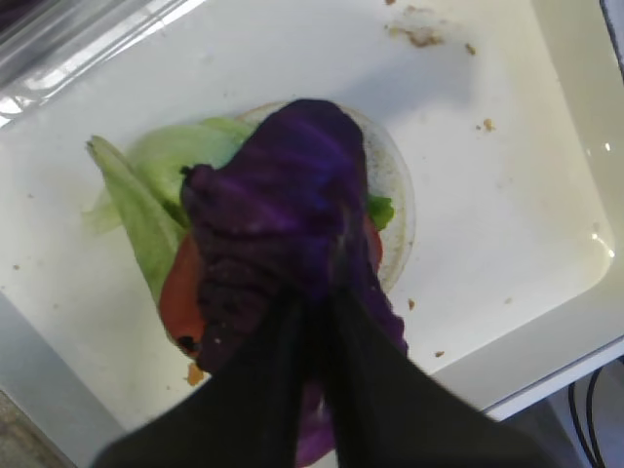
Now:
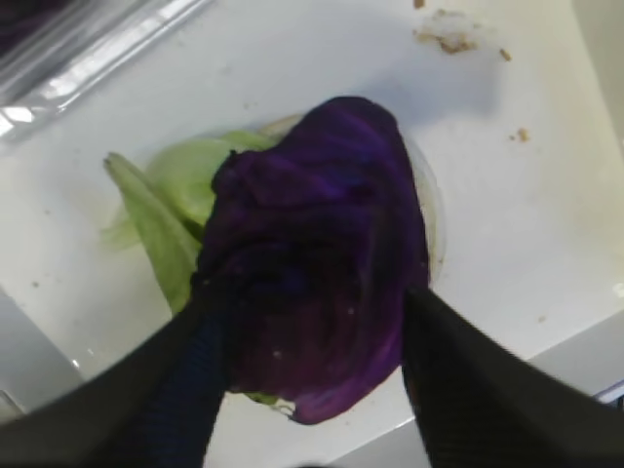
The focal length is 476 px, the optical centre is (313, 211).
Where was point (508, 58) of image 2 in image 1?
[473, 53]
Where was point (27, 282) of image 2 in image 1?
[8, 264]
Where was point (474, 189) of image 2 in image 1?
[443, 178]
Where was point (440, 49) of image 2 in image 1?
[409, 43]
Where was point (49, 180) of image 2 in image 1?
[32, 164]
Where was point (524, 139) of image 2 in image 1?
[489, 129]
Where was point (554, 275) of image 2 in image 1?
[519, 261]
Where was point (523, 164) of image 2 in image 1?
[488, 154]
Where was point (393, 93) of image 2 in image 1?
[366, 84]
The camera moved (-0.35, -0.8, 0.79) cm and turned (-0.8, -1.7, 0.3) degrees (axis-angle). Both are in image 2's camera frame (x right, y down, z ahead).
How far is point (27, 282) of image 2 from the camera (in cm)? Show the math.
Same point in image 1: (8, 264)
Lens distortion: small
Corrected for the turn = (8, 264) rotated by (0.8, 1.7, -0.3) degrees = (28, 258)
Parallax in y = 258 − 282 = -24 px
Pixels from centre = 258 − 211 = 47 px
Depth = (focal length × move down − pixels from centre × move ahead) ÷ parallax = (476 × (-0.8) − 47 × 0.79) ÷ (-24) = (-380.8 − 37.13) ÷ (-24) = -417.93 ÷ (-24) = 17.4 cm
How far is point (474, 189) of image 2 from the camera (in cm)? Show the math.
Same point in image 1: (443, 178)
Lens distortion: small
Corrected for the turn = (443, 178) rotated by (0.8, 1.7, -0.3) degrees = (458, 170)
Parallax in y = 170 − 189 = -19 px
Pixels from centre = 170 − 211 = -41 px
Depth = (focal length × move down − pixels from centre × move ahead) ÷ parallax = (476 × (-0.8) − (-41) × 0.79) ÷ (-19) = (-380.8 − (-32.39)) ÷ (-19) = -348.41 ÷ (-19) = 18.3 cm
